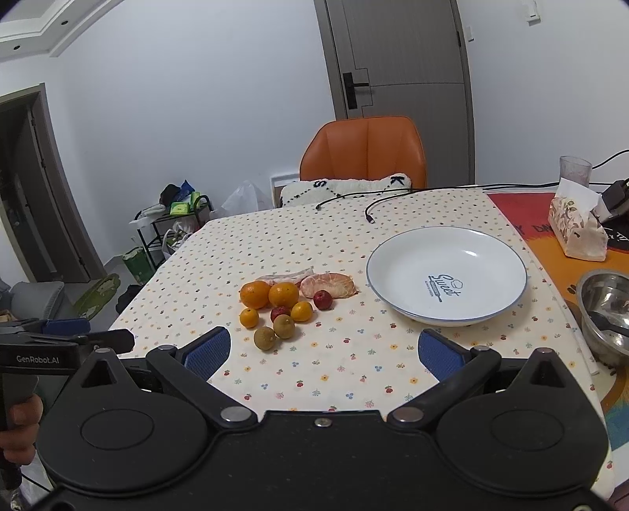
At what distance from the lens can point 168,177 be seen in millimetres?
1957

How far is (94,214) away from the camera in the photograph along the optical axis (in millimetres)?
2161

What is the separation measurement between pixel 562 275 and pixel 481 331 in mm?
188

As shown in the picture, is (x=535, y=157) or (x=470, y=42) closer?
(x=535, y=157)

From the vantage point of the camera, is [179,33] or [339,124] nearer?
[339,124]

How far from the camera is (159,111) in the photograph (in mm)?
1681

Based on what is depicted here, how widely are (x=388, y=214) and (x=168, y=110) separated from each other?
1.913 metres

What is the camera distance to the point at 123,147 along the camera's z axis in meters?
1.829

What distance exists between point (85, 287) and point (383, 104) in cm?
306.9

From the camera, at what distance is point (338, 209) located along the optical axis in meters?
0.655

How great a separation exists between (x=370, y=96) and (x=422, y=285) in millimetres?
1588

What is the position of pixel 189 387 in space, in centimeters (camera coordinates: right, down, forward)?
(-3.4, 3.3, 6.5)

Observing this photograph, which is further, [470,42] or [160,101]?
[160,101]

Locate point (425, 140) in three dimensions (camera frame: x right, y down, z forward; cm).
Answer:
(65.1, -75.3, 167.8)

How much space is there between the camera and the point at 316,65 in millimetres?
1504

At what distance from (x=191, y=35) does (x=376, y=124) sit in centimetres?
152.7

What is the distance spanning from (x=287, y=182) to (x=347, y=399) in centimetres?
175.3

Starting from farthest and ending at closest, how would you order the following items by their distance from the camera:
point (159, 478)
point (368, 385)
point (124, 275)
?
point (124, 275) → point (368, 385) → point (159, 478)

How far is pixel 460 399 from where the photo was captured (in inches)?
2.45

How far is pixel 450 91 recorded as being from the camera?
1484mm

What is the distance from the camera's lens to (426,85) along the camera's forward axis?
4.892ft

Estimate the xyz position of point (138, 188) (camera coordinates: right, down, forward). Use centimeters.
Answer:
(-150.7, -58.2, 201.2)

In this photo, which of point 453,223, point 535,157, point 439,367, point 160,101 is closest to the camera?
point 439,367
